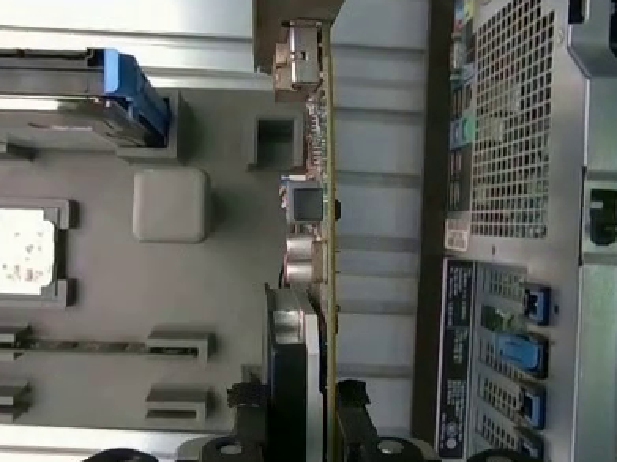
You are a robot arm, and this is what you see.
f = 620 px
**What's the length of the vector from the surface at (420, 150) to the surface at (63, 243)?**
Somewhere around 22.7 cm.

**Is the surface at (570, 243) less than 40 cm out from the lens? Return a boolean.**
true

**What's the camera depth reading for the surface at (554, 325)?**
The surface at (554, 325) sits about 24.4 cm away.

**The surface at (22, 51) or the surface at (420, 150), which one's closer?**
The surface at (22, 51).

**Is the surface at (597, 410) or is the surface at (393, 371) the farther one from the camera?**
The surface at (393, 371) is further.

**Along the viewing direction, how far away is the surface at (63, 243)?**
Its depth is about 36.9 cm.

